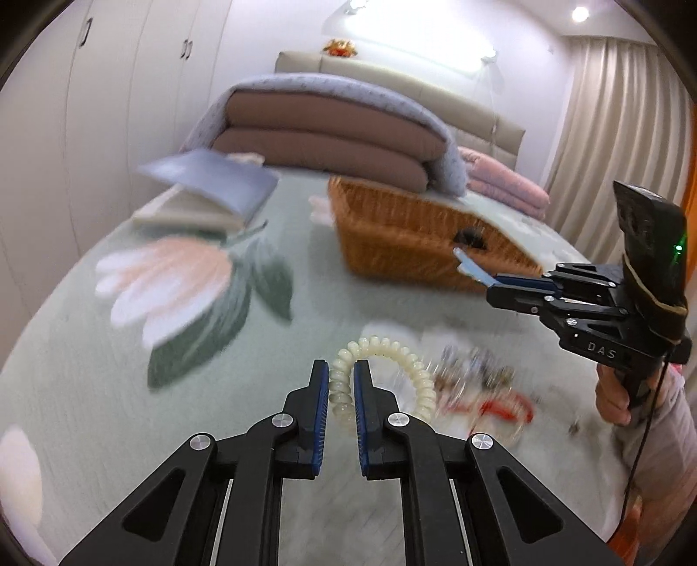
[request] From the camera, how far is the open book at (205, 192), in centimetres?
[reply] Approximately 28.8 centimetres
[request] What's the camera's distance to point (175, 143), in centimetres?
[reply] Approximately 119.8 centimetres
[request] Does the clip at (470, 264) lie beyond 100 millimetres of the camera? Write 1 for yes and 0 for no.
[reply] 1
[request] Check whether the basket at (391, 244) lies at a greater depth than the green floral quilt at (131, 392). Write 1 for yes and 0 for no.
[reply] 1
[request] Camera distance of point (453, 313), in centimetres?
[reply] Approximately 27.0 centimetres
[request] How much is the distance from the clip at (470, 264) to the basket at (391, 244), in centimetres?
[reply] Approximately 7.1 centimetres
